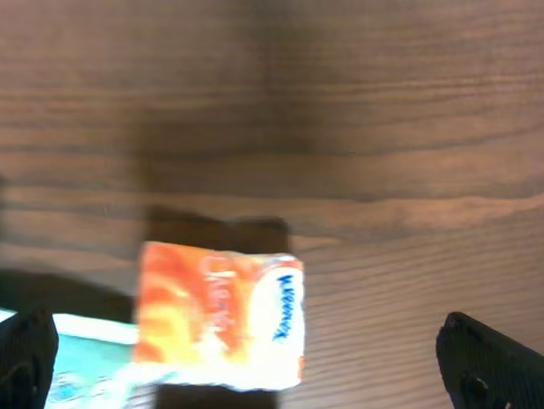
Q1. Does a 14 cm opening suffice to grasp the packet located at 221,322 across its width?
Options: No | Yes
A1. Yes

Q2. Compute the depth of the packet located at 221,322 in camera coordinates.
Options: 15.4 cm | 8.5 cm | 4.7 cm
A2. 15.4 cm

